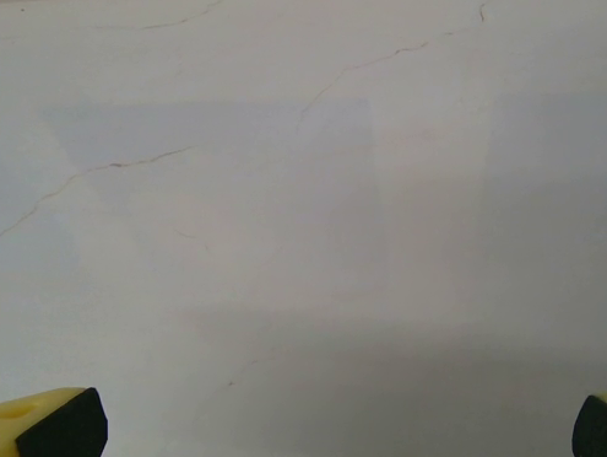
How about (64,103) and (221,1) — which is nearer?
(64,103)

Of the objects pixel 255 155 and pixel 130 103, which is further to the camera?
pixel 130 103

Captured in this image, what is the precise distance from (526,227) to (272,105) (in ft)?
0.547

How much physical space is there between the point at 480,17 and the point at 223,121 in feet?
0.603

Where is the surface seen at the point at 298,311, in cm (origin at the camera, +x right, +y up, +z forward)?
(-0.2, -3.4, 19.8)

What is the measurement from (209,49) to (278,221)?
0.610ft

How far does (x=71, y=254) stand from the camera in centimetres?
24.6

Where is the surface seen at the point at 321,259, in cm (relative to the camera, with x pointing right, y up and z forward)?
(0.8, -1.4, 21.3)

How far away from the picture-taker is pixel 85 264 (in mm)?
239

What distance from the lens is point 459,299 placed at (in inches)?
7.33

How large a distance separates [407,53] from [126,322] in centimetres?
22.9

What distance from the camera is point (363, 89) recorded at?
0.952 ft

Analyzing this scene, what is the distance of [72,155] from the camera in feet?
0.994

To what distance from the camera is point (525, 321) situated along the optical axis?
0.175 meters

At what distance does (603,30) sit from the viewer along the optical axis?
284 millimetres

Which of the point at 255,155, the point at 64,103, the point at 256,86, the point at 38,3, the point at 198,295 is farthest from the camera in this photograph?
the point at 38,3

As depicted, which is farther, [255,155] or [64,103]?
[64,103]

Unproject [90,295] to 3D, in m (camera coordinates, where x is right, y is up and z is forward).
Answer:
(-0.098, -0.031, 0.226)

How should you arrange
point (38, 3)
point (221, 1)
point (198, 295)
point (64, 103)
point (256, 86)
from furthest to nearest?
point (38, 3) → point (221, 1) → point (64, 103) → point (256, 86) → point (198, 295)

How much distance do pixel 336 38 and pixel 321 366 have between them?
23.9 cm

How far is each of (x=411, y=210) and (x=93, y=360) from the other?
0.151 metres

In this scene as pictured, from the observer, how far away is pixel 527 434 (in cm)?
14.9

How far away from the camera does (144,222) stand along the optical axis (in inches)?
9.87
